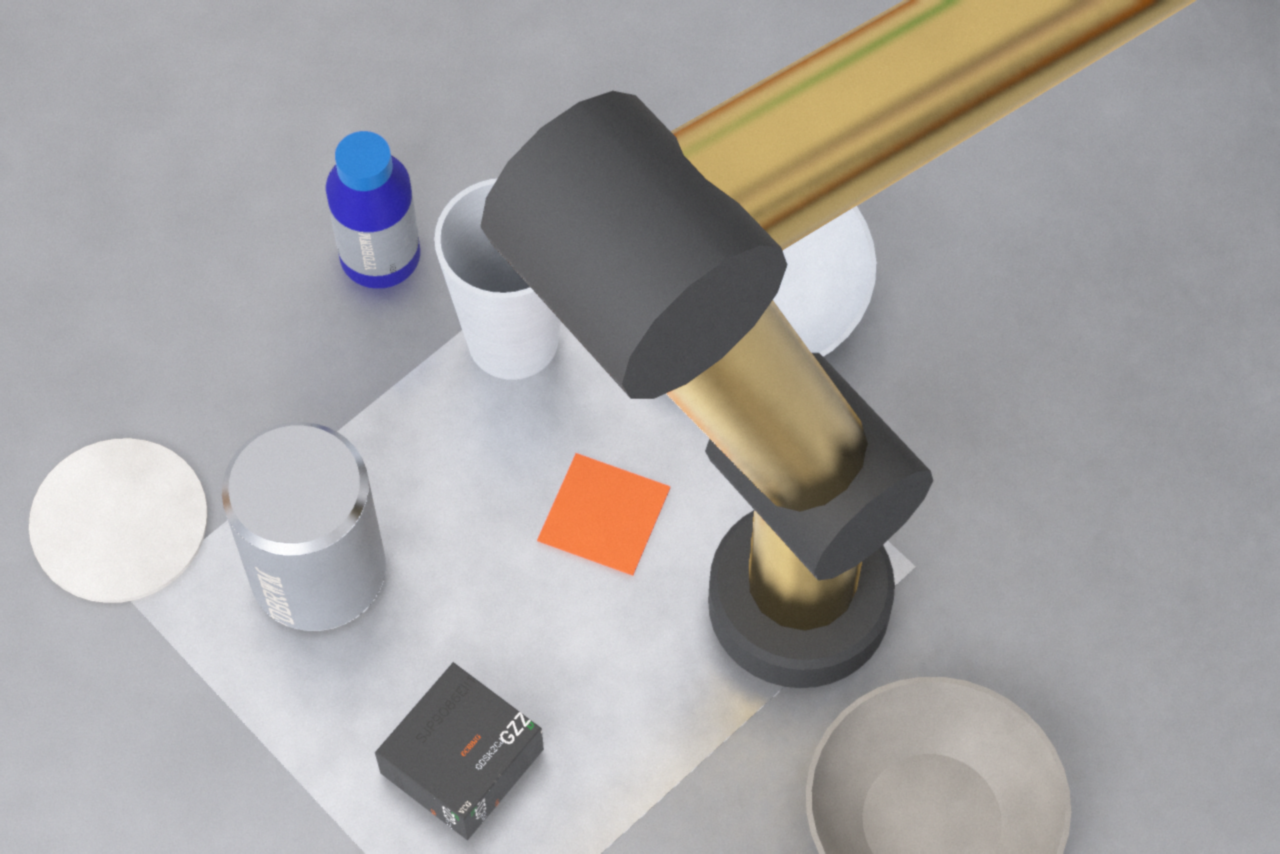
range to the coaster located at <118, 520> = 1.44 m
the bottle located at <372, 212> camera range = 1.44 m
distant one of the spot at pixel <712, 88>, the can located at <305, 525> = the spot at pixel <712, 88>
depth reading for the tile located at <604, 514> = 1.44 m
